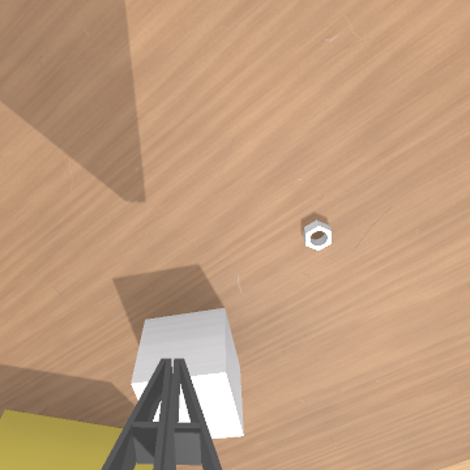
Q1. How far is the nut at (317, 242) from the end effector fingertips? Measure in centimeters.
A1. The fingertips are 7.7 centimeters from the nut at (317, 242).

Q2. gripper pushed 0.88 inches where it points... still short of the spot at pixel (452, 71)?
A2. Yes.

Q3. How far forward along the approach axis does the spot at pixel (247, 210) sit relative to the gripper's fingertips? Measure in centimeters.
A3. Roughly 5.6 centimeters ahead of the tips.

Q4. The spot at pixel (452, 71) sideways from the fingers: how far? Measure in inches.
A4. About 3.4 inches right, I think.

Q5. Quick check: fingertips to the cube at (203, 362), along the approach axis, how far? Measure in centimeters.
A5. About 2.5 centimeters, forward only.

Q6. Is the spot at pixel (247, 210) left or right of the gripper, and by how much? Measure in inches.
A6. It's 1.0 inches right.

